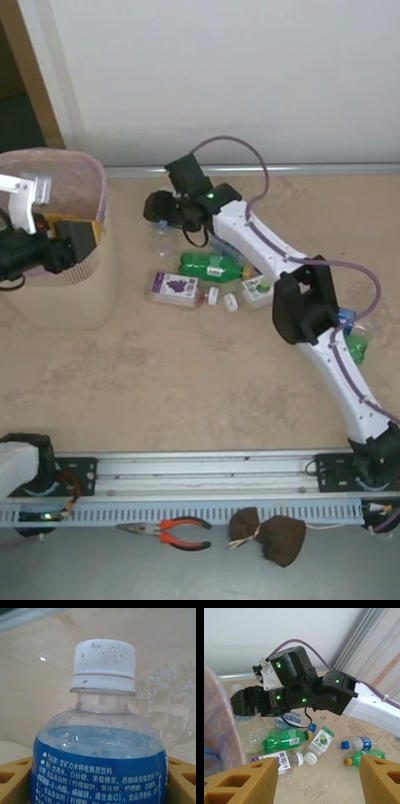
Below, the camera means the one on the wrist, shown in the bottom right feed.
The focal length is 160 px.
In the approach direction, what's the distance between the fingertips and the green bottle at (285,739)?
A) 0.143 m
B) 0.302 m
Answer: B
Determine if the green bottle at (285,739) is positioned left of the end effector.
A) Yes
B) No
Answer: A
